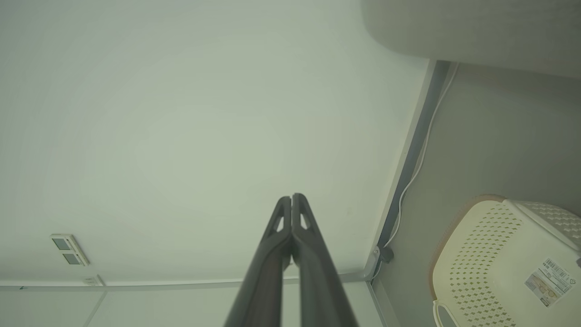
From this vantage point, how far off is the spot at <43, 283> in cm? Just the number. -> 96
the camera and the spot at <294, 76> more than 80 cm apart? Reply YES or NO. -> NO
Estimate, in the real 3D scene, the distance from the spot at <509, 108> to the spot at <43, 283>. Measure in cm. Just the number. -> 180
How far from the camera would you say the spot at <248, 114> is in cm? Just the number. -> 67
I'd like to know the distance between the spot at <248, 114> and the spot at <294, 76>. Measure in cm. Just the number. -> 17
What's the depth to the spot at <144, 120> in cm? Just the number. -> 65
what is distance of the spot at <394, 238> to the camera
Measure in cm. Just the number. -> 95
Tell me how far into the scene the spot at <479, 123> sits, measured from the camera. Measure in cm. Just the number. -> 55
